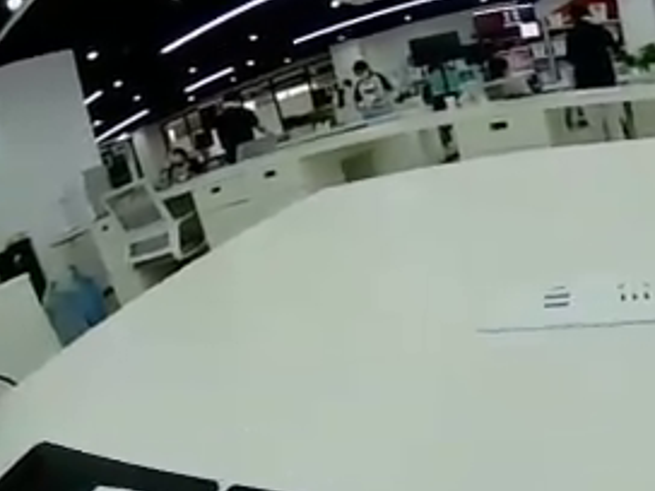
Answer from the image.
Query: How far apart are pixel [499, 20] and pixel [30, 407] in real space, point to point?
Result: 492.8 cm
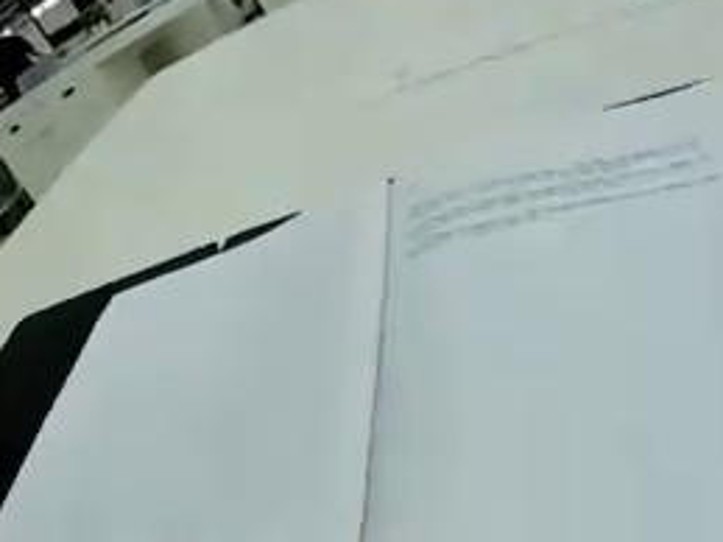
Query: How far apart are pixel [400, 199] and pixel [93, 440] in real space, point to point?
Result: 17.1 cm
